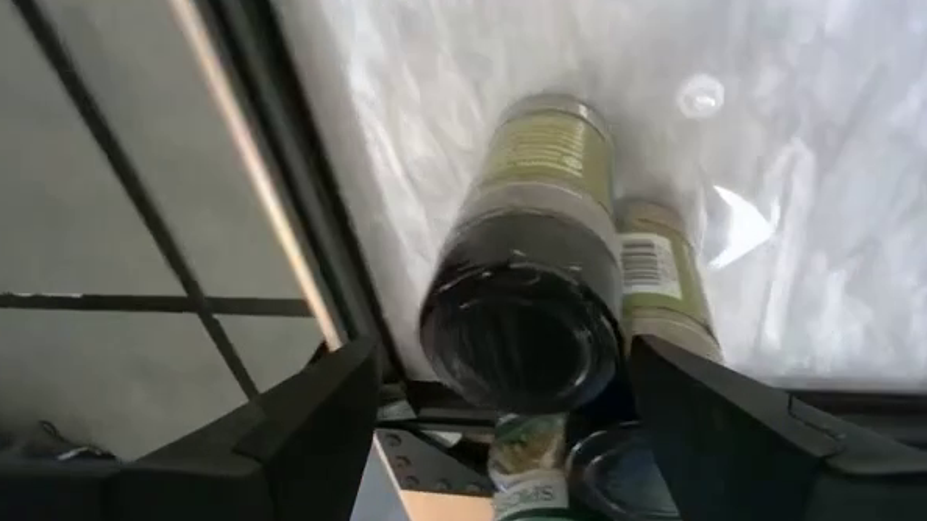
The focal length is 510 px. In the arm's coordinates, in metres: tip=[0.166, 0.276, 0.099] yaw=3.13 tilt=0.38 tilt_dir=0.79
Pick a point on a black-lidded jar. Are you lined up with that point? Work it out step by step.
Black-lidded jar: at (523, 318)
Where the gripper would land: (508, 356)
Offset right in the image ≈ 0.003 m
Offset up in the image ≈ 0.013 m
Image right, in the arm's axes = (cos(yaw), sin(yaw)) = (cos(3.13), sin(3.13)) = (-1.000, 0.012)
Image up, in the arm's axes = (-sin(yaw), cos(yaw)) = (-0.012, -1.000)
Move = offset right × image right + offset up × image up = 0.003 × (-1.000, 0.012) + 0.013 × (-0.012, -1.000) = (-0.003, -0.013) m
New position = tip + move = (0.166, 0.276) + (-0.003, -0.013) = (0.163, 0.263) m
Distance to move = √((-0.003)² + (-0.013)²) = 0.013 m
Lined up (within 0.02 m)? 0.013 < 0.02, so yes
